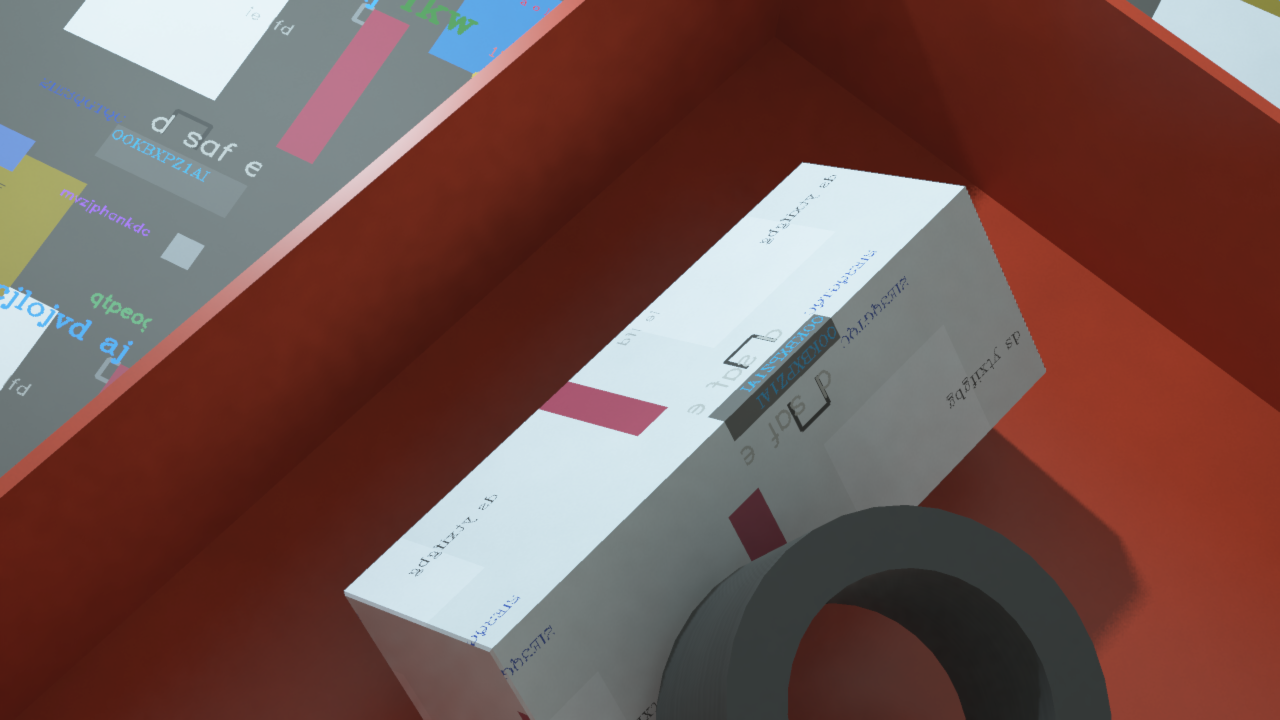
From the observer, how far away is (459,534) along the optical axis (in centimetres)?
76.3

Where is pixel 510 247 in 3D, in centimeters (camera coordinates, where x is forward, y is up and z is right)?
(86.9, 3.5, -4.0)

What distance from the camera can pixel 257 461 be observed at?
2.681ft

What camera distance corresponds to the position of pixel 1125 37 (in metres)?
0.812

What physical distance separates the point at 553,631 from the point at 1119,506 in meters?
0.215

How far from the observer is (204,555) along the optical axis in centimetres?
82.6

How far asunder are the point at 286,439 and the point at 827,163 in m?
0.206

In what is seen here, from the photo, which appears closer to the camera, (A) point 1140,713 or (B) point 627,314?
(A) point 1140,713

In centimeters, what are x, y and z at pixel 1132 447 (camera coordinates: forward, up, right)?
(86.9, -2.7, 15.1)

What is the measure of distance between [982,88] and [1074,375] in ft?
0.308

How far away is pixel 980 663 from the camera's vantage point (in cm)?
76.1

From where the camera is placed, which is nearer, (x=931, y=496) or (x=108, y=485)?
(x=108, y=485)

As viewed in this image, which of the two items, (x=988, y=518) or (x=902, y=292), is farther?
(x=988, y=518)

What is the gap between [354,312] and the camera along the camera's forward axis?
80.4 cm

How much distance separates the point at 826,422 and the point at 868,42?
17.4cm

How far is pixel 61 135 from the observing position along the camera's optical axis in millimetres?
900

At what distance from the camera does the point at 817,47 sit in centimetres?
92.4
